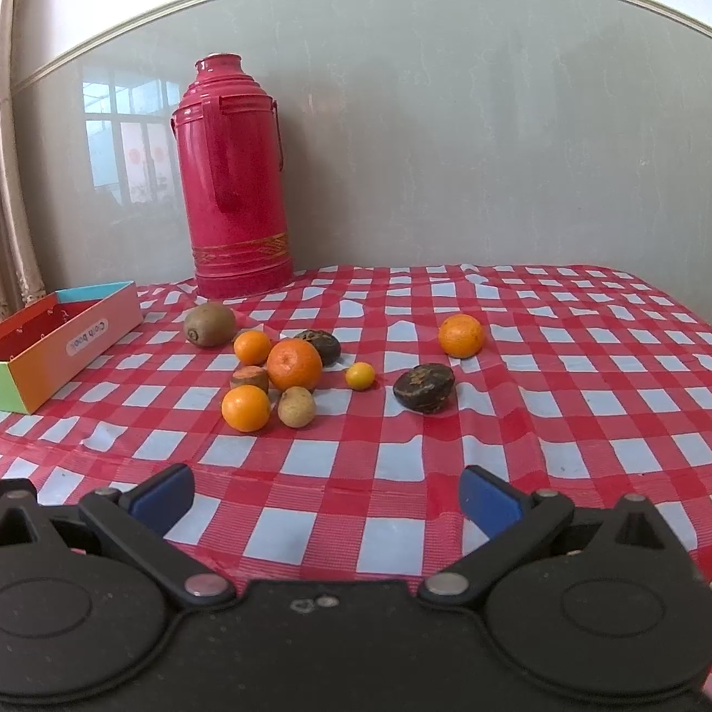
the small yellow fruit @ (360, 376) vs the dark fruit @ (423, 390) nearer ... the dark fruit
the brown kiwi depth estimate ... 15.5 inches
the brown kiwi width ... 2.2 inches
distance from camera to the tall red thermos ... 18.6 inches
